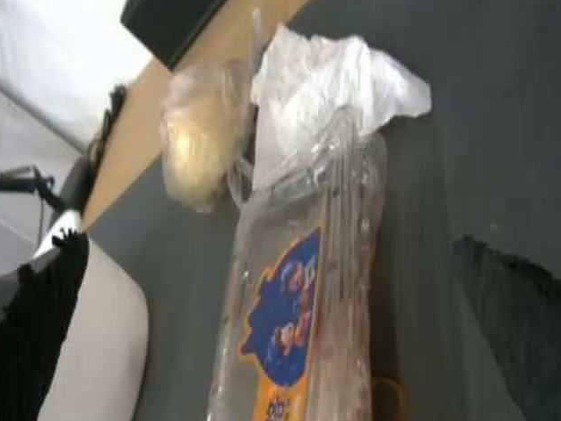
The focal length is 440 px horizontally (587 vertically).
the surface at <323, 376> distance to camera:
18cm
the surface at <256, 64> → the surface at <323, 389> length:
27cm
3D dist the surface at <116, 279> to the surface at <93, 86>:
62cm
the surface at <116, 279> z-depth:
39cm
sensor-to-surface at <93, 86> distance:
90cm
the surface at <528, 272> camera distance:
10cm
the surface at <14, 215> observed depth:
118cm
